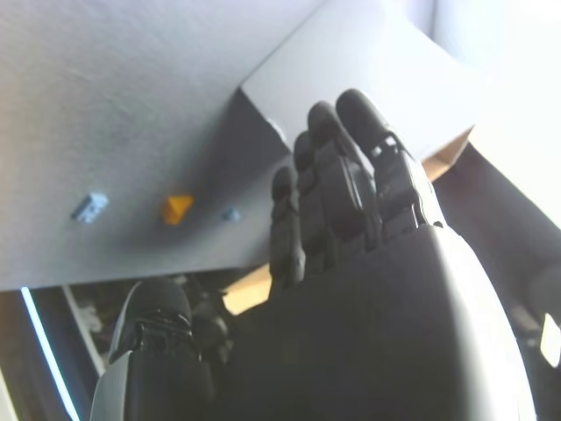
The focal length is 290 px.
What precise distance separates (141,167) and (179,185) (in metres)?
0.062

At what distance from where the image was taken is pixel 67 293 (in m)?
0.620

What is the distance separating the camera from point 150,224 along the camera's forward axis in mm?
386

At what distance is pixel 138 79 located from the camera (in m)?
0.218

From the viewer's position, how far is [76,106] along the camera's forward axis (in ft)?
0.681

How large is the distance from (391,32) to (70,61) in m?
0.237

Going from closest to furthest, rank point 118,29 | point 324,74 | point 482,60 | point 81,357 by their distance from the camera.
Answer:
point 118,29 → point 324,74 → point 482,60 → point 81,357

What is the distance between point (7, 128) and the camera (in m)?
0.191

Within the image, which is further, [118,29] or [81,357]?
[81,357]

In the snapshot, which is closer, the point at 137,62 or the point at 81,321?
the point at 137,62

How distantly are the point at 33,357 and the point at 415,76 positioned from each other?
69.6 centimetres

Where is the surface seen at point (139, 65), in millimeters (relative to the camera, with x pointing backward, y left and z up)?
(-211, 118, 117)

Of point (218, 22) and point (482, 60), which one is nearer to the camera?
point (218, 22)

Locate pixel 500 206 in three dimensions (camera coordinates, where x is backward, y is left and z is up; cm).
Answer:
(-54.9, -38.4, 3.3)

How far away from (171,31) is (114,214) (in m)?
0.214

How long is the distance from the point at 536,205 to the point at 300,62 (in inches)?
19.77

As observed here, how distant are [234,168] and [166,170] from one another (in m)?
0.096

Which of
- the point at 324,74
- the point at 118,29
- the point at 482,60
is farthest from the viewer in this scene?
the point at 482,60

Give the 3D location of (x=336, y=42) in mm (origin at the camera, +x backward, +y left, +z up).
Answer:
(-252, -32, 159)

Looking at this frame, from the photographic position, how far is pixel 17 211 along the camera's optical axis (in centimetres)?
24.8

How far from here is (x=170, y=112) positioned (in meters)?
0.260

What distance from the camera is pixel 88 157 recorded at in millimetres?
248

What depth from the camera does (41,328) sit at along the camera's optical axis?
1.717 ft
